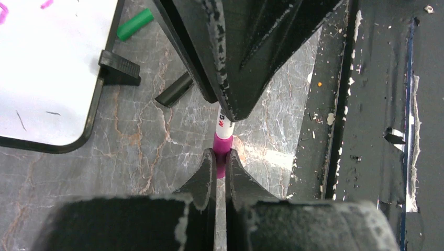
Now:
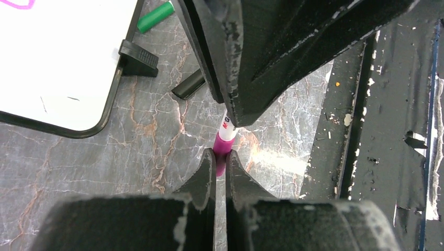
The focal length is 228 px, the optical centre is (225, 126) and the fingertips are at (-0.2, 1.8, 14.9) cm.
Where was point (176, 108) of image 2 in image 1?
[160, 116]
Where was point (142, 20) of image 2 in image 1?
[122, 28]
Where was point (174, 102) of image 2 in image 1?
[158, 110]
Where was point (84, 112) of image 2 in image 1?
[66, 125]
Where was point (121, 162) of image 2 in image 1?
[107, 174]
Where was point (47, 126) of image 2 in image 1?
[27, 144]
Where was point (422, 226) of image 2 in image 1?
[402, 218]
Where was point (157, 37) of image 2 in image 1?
[139, 44]
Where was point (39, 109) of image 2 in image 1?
[16, 126]
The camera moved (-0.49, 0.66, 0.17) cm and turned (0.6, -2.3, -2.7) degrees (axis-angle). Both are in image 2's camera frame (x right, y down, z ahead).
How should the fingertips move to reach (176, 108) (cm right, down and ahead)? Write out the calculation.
Match in image 1: (160, 116)
Lens distortion: small
Corrected for the turn = (160, 116) rotated by (-0.6, 2.3, 2.7) degrees = (170, 116)
Parallax in y = 116 - 108 = 8 px, too small to triangulate
Depth by eye: about 20.0 cm
Right of the camera = (x - centre x) * depth / focal length = (176 - 225) * 20.0 / 228 = -4.3 cm
Down from the camera = (y - centre y) * depth / focal length = (108 - 126) * 20.0 / 228 = -1.6 cm
From the fingertips = (right, down, depth) - fingertips = (-4.3, -1.6, 20.0) - (-0.2, 1.8, 14.9) = (-4.1, -3.4, 5.1) cm
If I closed now, would that point be between the fingertips? no
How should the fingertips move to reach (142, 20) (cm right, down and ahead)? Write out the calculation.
Match in image 1: (122, 28)
Lens distortion: small
Corrected for the turn = (122, 28) rotated by (-0.6, 2.3, 2.7) degrees = (138, 28)
Parallax in y = 28 - 20 = 8 px, too small to triangulate
Depth by eye: about 21.5 cm
Right of the camera = (x - centre x) * depth / focal length = (142 - 225) * 21.5 / 228 = -7.8 cm
Down from the camera = (y - centre y) * depth / focal length = (20 - 126) * 21.5 / 228 = -10.0 cm
From the fingertips = (right, down, depth) - fingertips = (-7.8, -10.0, 21.5) - (-0.2, 1.8, 14.9) = (-7.6, -11.8, 6.6) cm
If I closed now, would that point be between the fingertips? no
